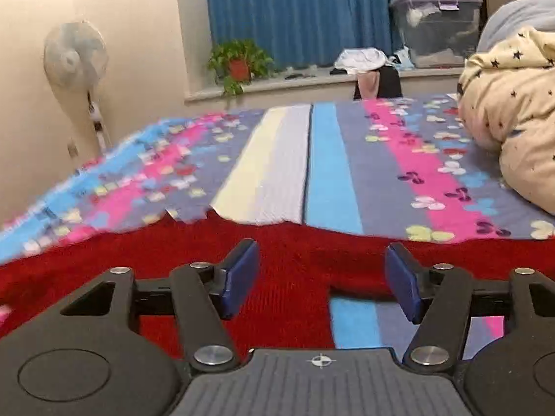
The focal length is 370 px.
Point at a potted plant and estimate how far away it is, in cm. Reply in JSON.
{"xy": [240, 61], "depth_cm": 220.0}
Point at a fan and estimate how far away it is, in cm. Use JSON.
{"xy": [74, 55], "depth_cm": 163.1}
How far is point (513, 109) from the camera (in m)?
0.633
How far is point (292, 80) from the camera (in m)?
2.079
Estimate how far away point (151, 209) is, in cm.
74.0
